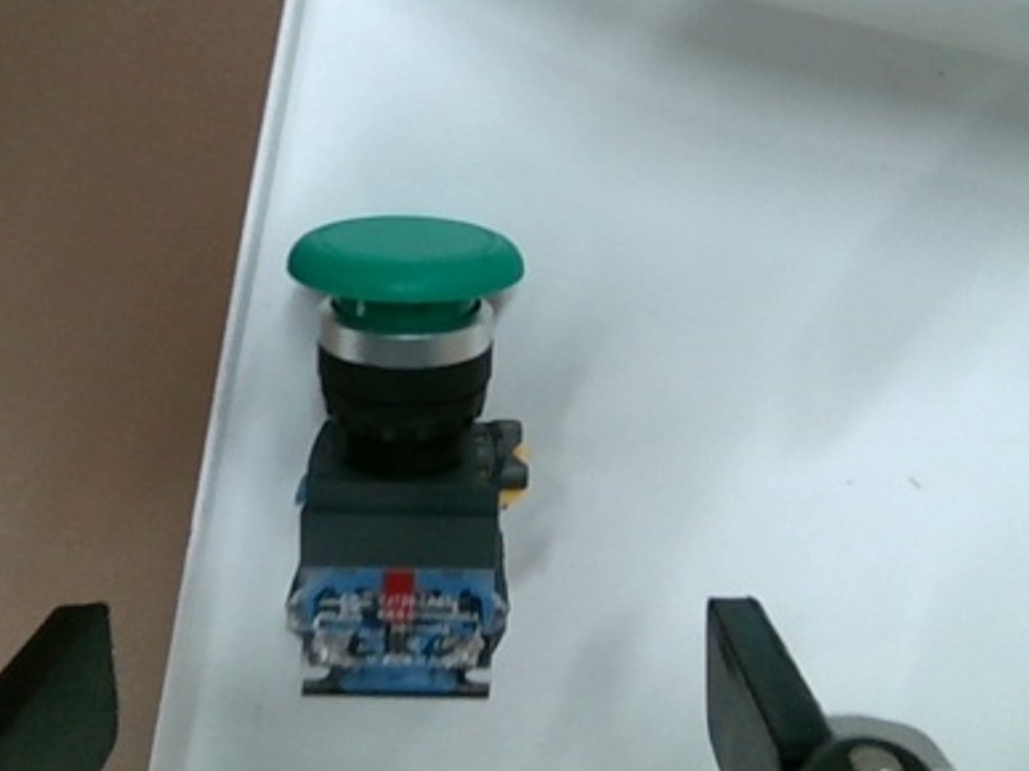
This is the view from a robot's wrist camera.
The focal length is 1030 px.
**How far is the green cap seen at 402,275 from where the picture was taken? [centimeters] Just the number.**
15.8

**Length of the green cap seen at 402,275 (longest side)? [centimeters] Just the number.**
3.7

